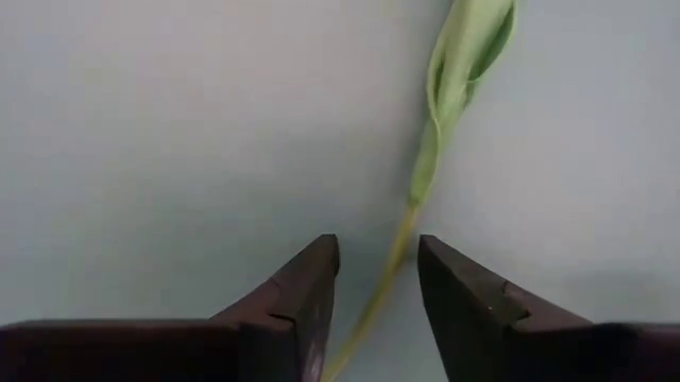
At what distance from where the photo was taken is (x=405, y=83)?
0.088 meters

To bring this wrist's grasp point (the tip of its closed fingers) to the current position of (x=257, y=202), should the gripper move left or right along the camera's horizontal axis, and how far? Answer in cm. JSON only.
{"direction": "left", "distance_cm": 3.3}

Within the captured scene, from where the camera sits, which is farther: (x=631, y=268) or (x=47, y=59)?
(x=631, y=268)

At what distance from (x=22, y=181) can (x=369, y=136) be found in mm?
86

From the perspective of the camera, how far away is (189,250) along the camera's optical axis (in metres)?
0.090

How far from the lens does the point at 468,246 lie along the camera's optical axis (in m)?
0.098

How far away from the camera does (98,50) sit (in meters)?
0.079

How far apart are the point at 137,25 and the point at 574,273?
5.39 inches

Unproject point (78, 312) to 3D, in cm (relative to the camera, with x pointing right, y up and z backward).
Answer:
(-7.0, -3.2, -8.9)

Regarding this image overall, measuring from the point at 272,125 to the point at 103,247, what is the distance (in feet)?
0.176

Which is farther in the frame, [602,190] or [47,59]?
[602,190]

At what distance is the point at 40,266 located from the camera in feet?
0.282

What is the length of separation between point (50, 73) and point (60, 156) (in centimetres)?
1.9

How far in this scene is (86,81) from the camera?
0.262ft

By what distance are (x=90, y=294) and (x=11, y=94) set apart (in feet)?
0.169

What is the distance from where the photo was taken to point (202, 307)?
9.3cm

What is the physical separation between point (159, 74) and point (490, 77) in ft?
0.275

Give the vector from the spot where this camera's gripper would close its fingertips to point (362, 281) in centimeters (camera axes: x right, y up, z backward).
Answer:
(-0.5, -0.7, 1.2)

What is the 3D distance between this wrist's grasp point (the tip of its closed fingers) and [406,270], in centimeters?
1.3

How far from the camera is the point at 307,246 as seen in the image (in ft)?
0.306

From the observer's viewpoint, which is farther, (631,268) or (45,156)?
(631,268)

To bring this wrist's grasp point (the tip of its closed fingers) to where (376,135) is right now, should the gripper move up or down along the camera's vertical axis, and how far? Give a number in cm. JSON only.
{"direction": "up", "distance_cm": 3.4}

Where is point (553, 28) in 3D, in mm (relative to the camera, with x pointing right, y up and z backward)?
(56, 44, -90)

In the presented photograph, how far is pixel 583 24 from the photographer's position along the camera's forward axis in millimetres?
91

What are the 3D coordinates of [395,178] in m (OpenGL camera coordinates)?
(0.014, 0.004, -0.093)
